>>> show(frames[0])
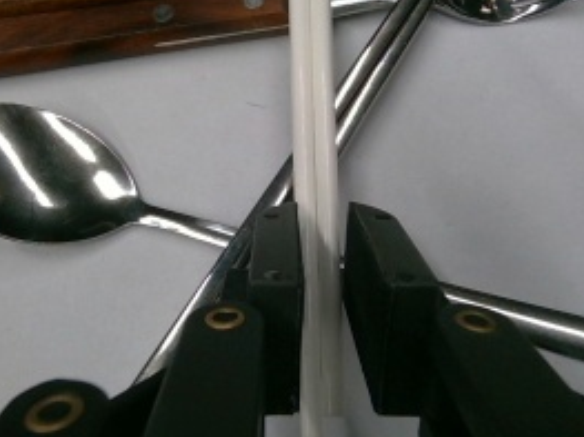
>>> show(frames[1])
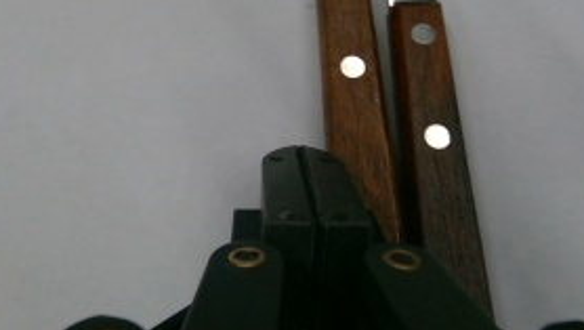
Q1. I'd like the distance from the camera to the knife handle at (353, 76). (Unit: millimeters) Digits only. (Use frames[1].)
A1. 111

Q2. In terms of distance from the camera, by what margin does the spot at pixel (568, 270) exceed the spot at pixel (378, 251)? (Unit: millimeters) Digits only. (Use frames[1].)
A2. 38

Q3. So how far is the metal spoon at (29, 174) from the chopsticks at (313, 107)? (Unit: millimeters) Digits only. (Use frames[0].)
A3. 73

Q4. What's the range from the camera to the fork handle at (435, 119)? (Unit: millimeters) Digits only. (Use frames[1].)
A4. 110

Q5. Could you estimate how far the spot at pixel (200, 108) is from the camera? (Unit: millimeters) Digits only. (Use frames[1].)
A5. 117

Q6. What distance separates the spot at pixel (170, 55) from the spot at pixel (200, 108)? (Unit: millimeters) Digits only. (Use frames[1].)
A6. 18

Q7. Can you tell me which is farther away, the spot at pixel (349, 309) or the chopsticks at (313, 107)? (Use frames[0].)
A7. chopsticks at (313, 107)

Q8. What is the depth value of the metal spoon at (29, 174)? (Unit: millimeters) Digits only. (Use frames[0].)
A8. 119

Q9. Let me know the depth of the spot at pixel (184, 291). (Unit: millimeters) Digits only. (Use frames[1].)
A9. 105

